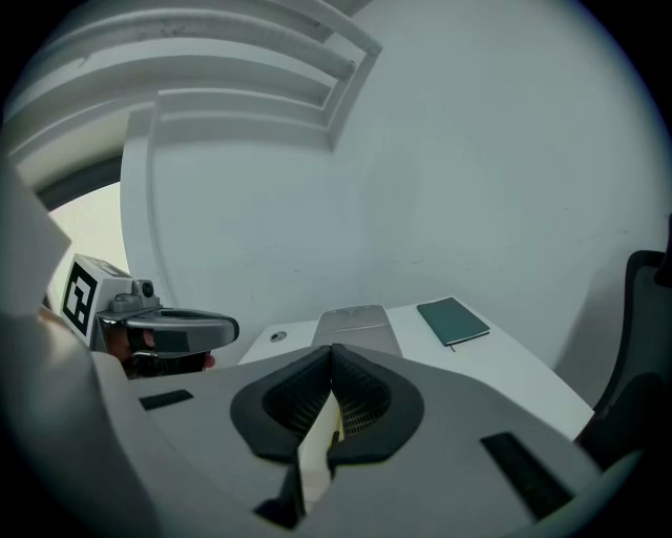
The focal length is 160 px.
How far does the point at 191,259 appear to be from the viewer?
458 mm

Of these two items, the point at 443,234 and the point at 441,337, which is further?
the point at 443,234

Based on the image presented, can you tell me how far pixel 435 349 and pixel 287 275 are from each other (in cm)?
62.6

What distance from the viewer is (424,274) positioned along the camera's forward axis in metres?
0.671

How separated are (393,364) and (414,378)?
0.018 metres

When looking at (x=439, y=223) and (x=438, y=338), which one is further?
(x=439, y=223)

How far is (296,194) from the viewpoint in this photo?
0.725 meters

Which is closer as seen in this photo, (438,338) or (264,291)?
(438,338)

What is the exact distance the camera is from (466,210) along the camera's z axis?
0.471 metres

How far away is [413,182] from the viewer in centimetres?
58.9

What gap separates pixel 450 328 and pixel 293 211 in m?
0.767

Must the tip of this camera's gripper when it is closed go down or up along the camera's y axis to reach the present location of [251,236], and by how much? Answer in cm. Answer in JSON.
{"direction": "up", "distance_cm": 17.3}

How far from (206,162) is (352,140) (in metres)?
0.714

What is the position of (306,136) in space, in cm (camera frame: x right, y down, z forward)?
(-16.9, -73.3, 73.9)

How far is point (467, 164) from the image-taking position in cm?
41.3

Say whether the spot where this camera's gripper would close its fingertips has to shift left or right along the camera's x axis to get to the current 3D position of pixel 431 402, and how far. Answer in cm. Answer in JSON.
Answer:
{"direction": "right", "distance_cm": 4.1}

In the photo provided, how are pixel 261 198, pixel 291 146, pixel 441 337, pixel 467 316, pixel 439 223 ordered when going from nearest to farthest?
pixel 441 337 → pixel 467 316 → pixel 439 223 → pixel 261 198 → pixel 291 146

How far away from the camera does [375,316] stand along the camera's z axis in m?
0.418

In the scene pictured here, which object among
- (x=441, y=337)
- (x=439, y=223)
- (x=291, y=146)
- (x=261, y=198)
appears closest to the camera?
(x=441, y=337)

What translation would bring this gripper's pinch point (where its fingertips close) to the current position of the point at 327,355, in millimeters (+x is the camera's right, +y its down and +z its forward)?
(1, 7, -8)

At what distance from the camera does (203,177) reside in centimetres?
45.9

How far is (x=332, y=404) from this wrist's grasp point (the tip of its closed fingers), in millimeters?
262

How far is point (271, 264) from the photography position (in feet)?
2.169

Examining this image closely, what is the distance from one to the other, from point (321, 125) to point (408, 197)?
729 mm

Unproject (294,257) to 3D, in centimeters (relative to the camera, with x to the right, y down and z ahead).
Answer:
(-19.5, -3.9, 73.0)

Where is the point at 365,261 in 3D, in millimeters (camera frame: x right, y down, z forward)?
(173, -30, 912)

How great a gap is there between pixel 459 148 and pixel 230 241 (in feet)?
3.062
